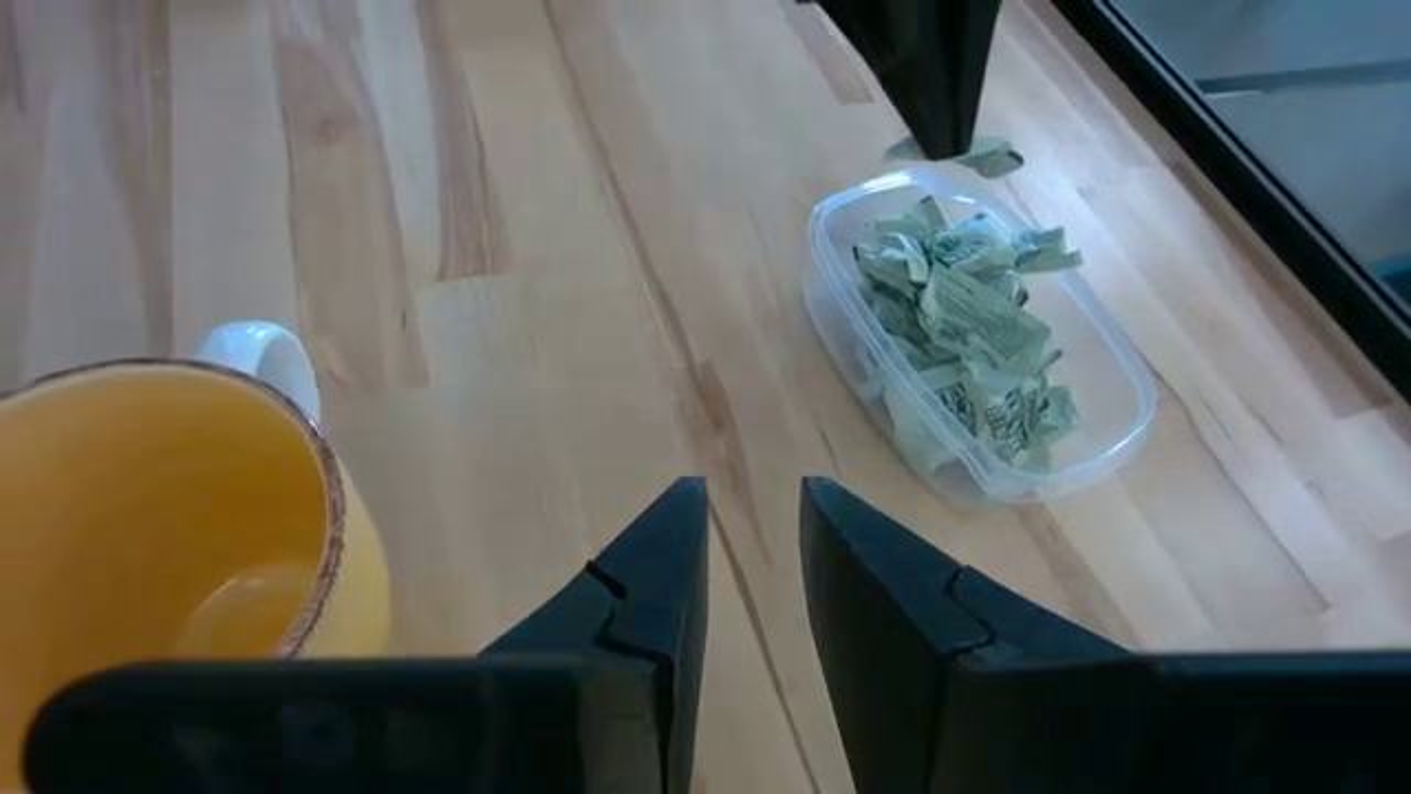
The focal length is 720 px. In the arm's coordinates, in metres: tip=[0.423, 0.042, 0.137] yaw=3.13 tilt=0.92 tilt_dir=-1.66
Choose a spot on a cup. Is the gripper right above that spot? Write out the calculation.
Cup: pixel (192, 548)
Going straight down, the gripper lands at: (686, 687)
Error right in the image: about -0.141 m
Error up in the image: about 0.024 m
Image right, in the arm's axes = (cos(yaw), sin(yaw)) = (cos(3.13), sin(3.13)) = (-1.000, 0.012)
Image up, in the arm's axes = (-sin(yaw), cos(yaw)) = (-0.012, -1.000)
Move = error right * image right + error up * image up = -0.141 * (-1.000, 0.012) + 0.024 * (-0.012, -1.000) = (0.141, -0.026) m
New position = tip + move = (0.423, 0.042) + (0.141, -0.026) = (0.564, 0.016) m
Distance to move = sqrt(0.141^2 + (-0.026)^2) = 0.143 m
Lined up (within 0.02 m)? 0.143 >= 0.02, so no
